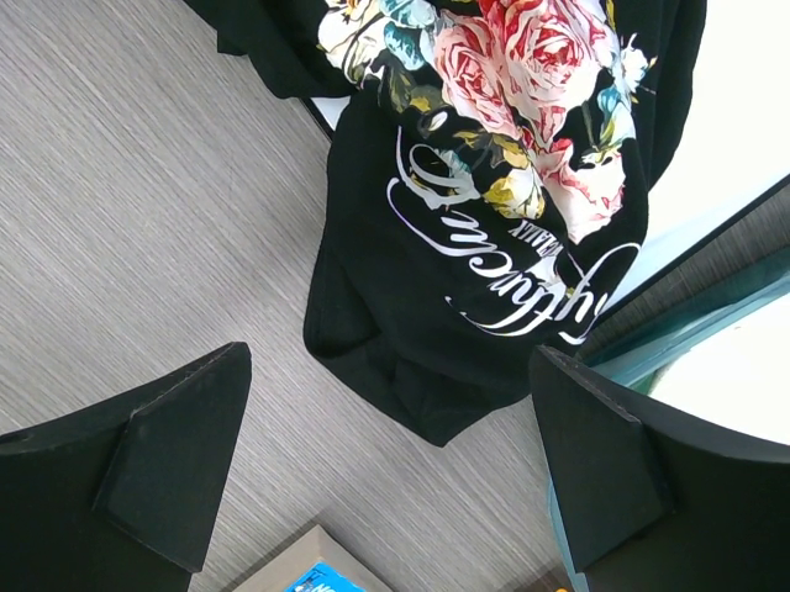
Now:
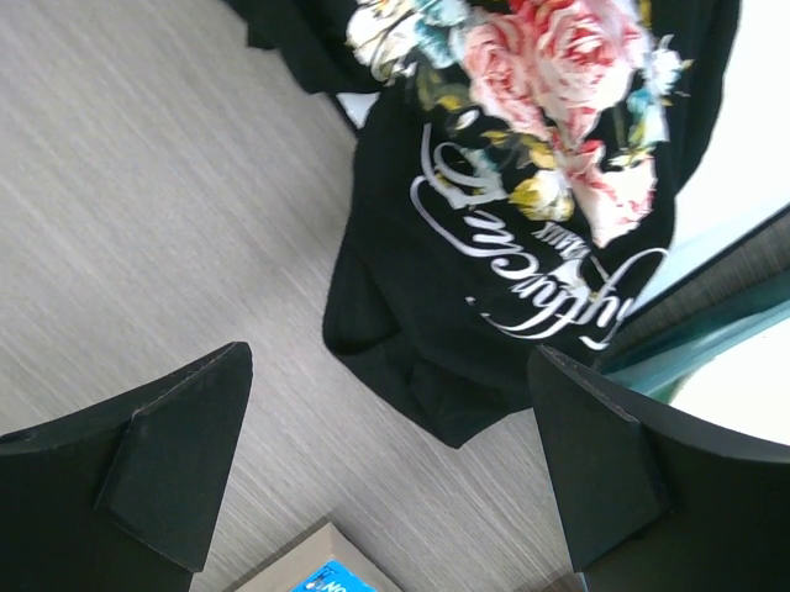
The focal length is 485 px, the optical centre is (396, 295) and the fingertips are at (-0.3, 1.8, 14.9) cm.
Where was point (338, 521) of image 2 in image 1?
[326, 523]
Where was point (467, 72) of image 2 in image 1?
[438, 73]
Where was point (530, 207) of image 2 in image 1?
[505, 206]
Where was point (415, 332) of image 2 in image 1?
[396, 333]
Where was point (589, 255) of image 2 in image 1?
[565, 252]
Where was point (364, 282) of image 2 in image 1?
[343, 285]
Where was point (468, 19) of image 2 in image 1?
[437, 21]
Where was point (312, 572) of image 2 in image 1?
[301, 575]
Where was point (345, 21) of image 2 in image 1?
[315, 25]
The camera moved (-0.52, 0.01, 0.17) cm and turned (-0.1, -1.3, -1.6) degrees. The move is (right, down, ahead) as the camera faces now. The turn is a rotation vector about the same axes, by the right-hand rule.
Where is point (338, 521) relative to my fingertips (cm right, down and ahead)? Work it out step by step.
Match in image 1: (326, 523)
Lens distortion: small
Corrected for the turn = (326, 523) rotated by (0.1, 1.3, 1.6) degrees = (331, 519)
Disparity in x = 331 − 338 = -7 px, too small to triangulate
Estimated depth ≈ 33.7 cm
Right of the camera = (x − centre x) × depth / focal length = (338 − 396) × 33.7 / 485 = -4.0 cm
Down from the camera = (y − centre y) × depth / focal length = (521 − 295) × 33.7 / 485 = 15.7 cm
From the fingertips = (right, down, depth) − fingertips = (-4.0, 15.7, 33.7) − (-0.3, 1.8, 14.9) = (-3.7, 13.9, 18.8) cm
Is that point where the fingertips would close? no
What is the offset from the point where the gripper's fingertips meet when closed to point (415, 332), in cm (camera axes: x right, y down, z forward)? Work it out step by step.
Match in image 1: (396, 333)
Lens distortion: small
Corrected for the turn = (396, 333) rotated by (0.1, 1.3, 1.6) degrees = (406, 332)
Disparity in x = 406 − 415 = -9 px, too small to triangulate
Estimated depth ≈ 25.9 cm
Right of the camera = (x − centre x) × depth / focal length = (415 − 396) × 25.9 / 485 = 1.0 cm
Down from the camera = (y − centre y) × depth / focal length = (332 − 295) × 25.9 / 485 = 2.0 cm
From the fingertips = (right, down, depth) − fingertips = (1.0, 2.0, 25.9) − (-0.3, 1.8, 14.9) = (1.3, 0.2, 11.0) cm
Is that point where the fingertips would close? no
